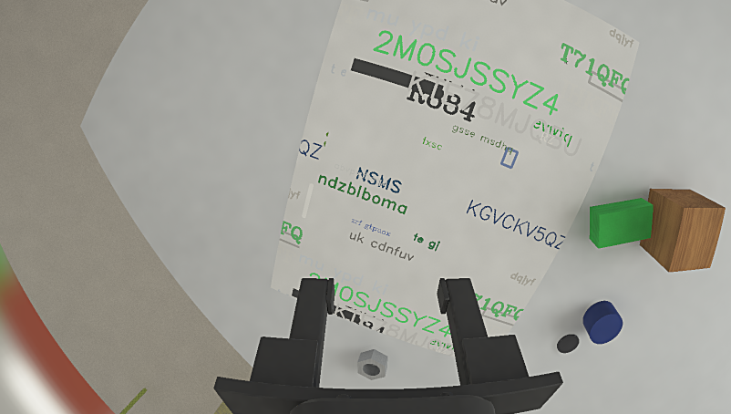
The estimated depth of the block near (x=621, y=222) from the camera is 7.4 inches.
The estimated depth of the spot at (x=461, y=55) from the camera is 7.8 inches.
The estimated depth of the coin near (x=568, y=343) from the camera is 9.6 inches.
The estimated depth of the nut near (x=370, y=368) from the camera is 11.5 inches.
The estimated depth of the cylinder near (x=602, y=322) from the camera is 8.3 inches.
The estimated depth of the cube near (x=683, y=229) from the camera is 5.9 inches.
